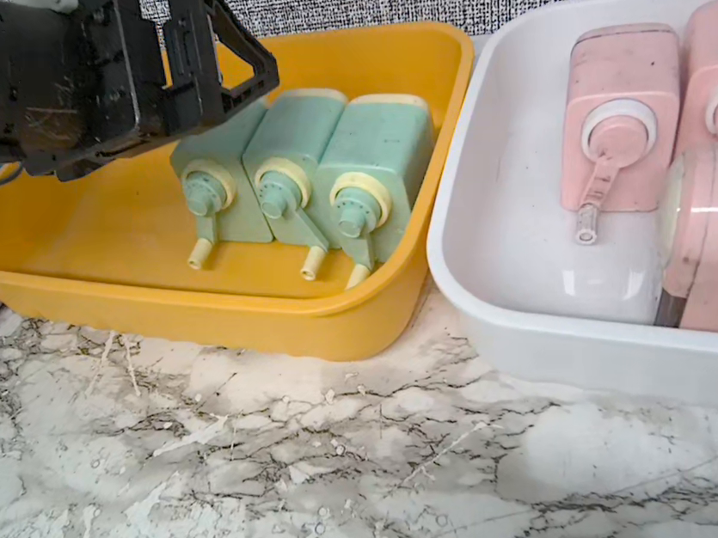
**Question:** whats closer to the camera the point at [505, 386] or the point at [498, 338]
**Answer:** the point at [498, 338]

**Question:** I'd like the distance from the camera to the point at [509, 357].
**Answer:** approximately 276 millimetres

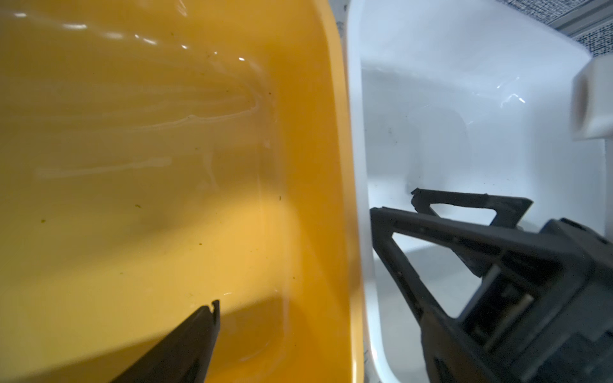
**Question:** whats closer to the camera the point at [64, 156] or the point at [451, 152]
**Answer:** the point at [64, 156]

**Question:** I'd like the distance from the camera to the point at [109, 29].
**Answer:** approximately 116 millimetres

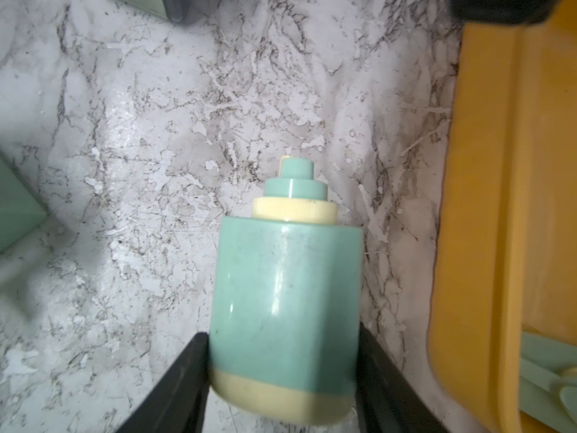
**Question:** whats closer to the camera the point at [143, 164] or the point at [393, 333]
**Answer:** the point at [143, 164]

**Question:** I'd like the distance from the camera to the point at [119, 272].
**Answer:** approximately 150 millimetres

